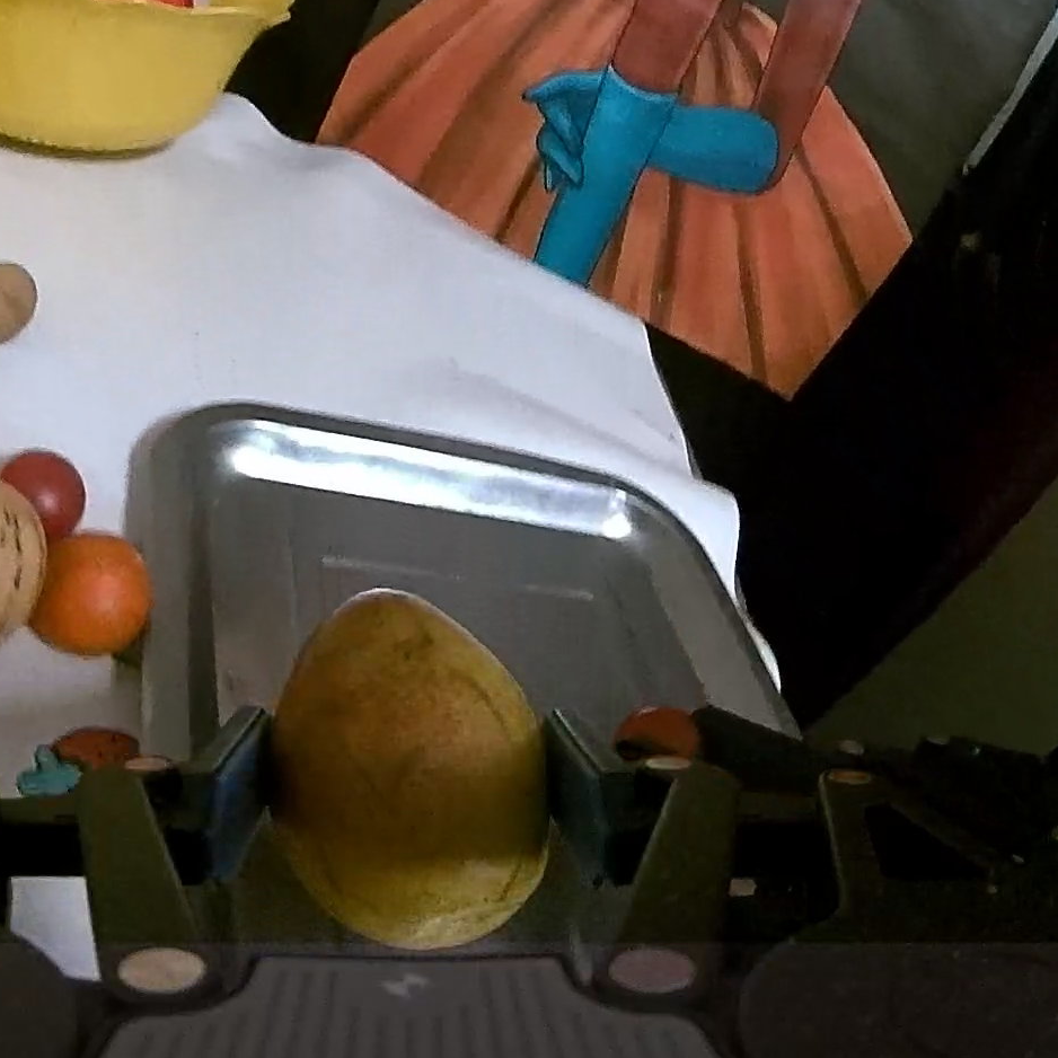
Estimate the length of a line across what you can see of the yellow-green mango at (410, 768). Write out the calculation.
True size ≈ 4.4 cm
Edges: (278, 766), (544, 771)
Size in the image = √((544 - 278)² + (771 - 766)²) = 266 px
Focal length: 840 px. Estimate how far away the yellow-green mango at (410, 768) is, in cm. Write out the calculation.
Distance = focal length · true size / size in the image = 840 · 4.4 / 266 = 13.9 cm
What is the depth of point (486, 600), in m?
0.27
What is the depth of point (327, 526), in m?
0.26
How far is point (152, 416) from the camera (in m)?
0.27
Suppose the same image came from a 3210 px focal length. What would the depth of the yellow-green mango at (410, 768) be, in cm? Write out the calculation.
Distance = focal length · true size / size in the image = 3210 · 4.4 / 266 = 53.1 cm
